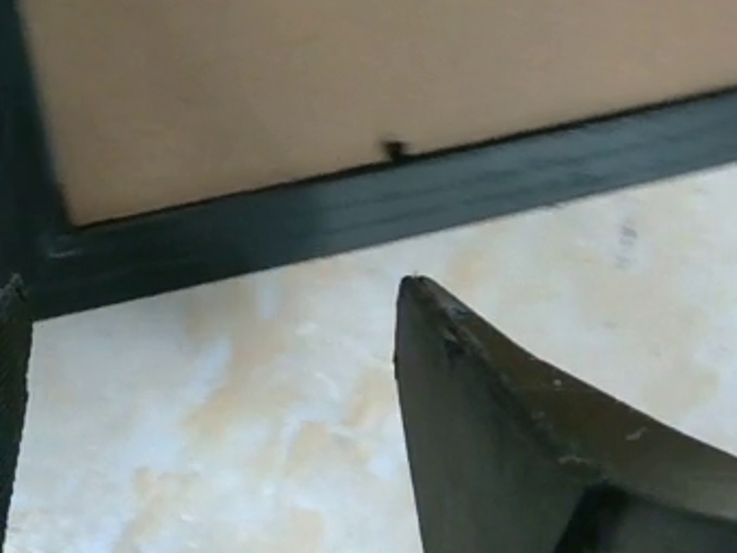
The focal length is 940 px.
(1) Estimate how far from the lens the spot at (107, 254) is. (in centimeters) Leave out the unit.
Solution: 18.3
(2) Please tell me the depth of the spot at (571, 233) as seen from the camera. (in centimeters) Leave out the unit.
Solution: 22.1
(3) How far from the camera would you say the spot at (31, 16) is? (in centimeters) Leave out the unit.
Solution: 17.3
